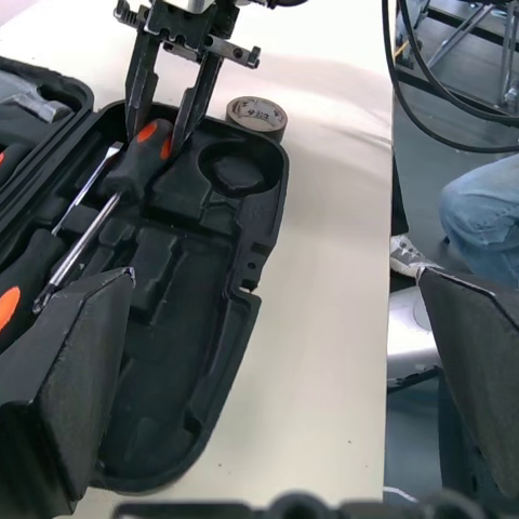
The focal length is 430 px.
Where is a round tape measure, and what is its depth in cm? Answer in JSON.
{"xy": [261, 116], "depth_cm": 36.6}
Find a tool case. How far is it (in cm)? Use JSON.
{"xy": [131, 408], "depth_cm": 19.4}
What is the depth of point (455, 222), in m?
1.09
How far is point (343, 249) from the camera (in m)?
0.30
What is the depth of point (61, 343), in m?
0.07
